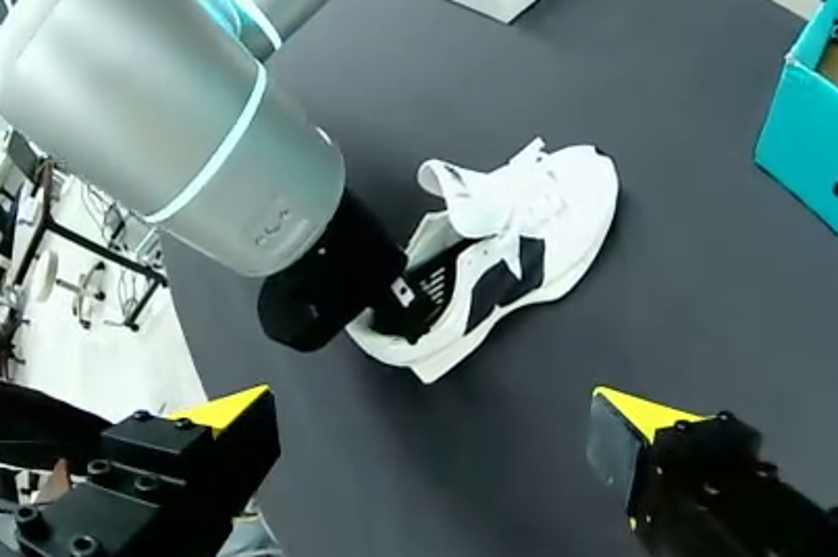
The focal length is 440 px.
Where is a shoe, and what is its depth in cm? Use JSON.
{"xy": [516, 235], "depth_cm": 35.6}
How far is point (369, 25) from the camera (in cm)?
71.4
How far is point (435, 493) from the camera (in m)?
0.371
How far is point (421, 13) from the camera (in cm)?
67.3
